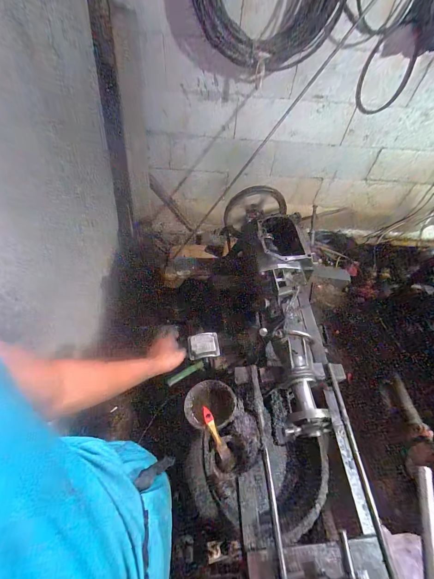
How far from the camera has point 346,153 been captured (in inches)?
57.91

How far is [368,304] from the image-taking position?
169.9 cm

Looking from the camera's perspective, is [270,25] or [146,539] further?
[270,25]

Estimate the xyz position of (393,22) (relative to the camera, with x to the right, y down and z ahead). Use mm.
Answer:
(695, -1052, 1043)

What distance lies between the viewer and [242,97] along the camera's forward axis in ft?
3.965

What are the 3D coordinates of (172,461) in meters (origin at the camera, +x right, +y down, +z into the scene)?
(-0.105, 0.410, 0.630)

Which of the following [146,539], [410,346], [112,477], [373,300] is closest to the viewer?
[112,477]

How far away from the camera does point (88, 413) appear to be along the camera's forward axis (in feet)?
2.045

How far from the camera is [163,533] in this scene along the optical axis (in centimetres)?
37.9

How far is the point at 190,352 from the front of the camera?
0.759 m

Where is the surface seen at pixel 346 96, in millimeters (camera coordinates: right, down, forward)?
(612, -917, 1254)

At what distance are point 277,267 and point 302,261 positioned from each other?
0.072 metres

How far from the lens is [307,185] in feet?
5.322

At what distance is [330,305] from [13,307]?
5.394 ft

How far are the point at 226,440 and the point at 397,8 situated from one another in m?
1.617

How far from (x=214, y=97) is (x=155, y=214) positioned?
0.821 metres

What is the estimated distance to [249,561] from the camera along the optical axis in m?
0.540

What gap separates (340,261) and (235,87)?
1.169 meters

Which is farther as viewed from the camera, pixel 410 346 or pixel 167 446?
pixel 410 346

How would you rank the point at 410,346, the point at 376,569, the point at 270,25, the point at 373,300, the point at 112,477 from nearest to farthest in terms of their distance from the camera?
the point at 112,477 < the point at 376,569 < the point at 270,25 < the point at 410,346 < the point at 373,300

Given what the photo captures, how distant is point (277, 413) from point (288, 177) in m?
1.392

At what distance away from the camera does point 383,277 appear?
1.686 m

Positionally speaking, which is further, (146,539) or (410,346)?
(410,346)
